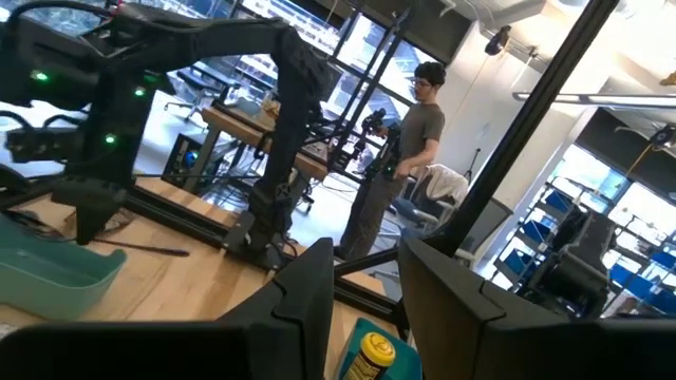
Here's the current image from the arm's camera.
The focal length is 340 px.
> How far away from the viewer does point column 632, row 26 sit, in cm?
286.2 centimeters.
> Is point column 531, row 132 in front of point column 219, row 88, as seen from the camera? (yes/no)
Yes.
> Judging from the image, how far is point column 632, row 26 from point column 607, row 15, in cm?
320.8 centimeters.
> Has point column 386, row 320 got more than 30 centimeters of space between it and the camera? (yes/no)
Yes.
> Which sits in front relative to the camera, point column 382, row 259 or point column 528, row 24?
Point column 382, row 259.
